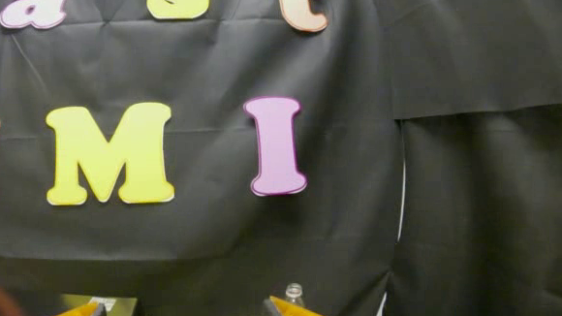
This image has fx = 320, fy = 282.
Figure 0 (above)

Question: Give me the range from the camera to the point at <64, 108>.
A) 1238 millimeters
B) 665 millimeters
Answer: B) 665 millimeters

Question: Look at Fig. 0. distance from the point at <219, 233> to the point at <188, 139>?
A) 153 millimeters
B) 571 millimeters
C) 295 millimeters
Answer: C) 295 millimeters

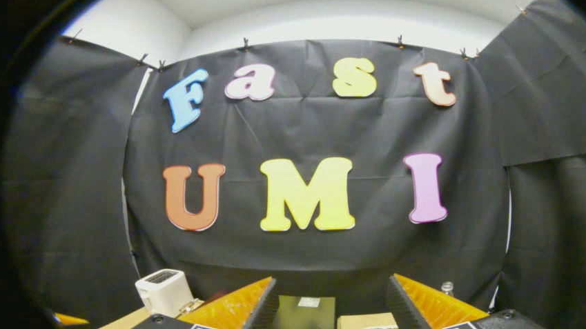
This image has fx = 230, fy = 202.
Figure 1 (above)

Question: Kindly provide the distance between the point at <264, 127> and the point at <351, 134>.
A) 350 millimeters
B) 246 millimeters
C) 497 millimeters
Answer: A) 350 millimeters

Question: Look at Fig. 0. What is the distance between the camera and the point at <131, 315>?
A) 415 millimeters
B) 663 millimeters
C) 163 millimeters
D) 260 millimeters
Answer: A) 415 millimeters

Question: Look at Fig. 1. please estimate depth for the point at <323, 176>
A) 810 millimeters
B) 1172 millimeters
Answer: A) 810 millimeters

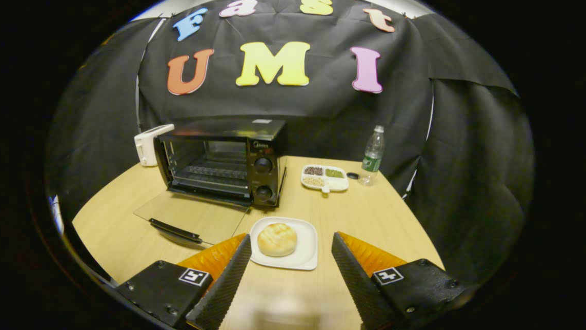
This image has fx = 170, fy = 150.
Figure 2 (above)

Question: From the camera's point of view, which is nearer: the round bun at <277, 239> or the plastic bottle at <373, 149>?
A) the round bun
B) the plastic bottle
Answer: A) the round bun

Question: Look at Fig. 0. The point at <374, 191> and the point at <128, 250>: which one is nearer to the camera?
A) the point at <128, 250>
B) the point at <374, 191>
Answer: A) the point at <128, 250>

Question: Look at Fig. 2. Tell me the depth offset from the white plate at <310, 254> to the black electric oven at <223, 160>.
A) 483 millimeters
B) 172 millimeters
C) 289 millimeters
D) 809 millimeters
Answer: C) 289 millimeters

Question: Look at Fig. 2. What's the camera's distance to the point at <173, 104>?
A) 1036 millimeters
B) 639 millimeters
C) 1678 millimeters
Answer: B) 639 millimeters

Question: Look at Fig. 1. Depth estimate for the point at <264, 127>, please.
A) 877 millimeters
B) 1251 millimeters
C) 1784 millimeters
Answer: A) 877 millimeters

